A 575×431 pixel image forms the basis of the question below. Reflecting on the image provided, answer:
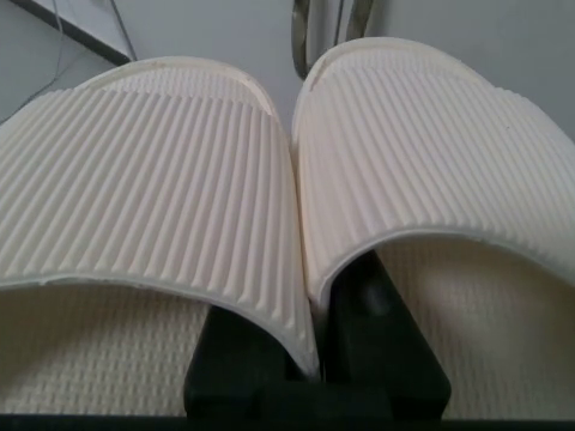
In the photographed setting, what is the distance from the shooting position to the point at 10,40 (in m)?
1.266

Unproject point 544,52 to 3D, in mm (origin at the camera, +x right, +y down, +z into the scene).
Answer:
(139, -89, 216)

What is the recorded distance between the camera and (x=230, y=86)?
158 millimetres

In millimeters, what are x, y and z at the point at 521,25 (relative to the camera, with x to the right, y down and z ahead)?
(125, -102, 212)

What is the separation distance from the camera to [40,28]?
4.193 feet

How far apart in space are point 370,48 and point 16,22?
5.280 ft

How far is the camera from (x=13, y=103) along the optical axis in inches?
45.75

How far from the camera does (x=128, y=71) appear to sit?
0.158 m

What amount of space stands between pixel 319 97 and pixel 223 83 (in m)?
0.045

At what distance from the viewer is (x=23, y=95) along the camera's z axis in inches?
46.16

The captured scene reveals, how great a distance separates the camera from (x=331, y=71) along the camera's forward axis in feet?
0.523

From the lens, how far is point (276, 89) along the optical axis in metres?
0.365

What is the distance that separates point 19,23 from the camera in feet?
4.240

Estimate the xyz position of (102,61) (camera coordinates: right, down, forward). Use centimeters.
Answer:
(-59.4, -49.4, 120.9)
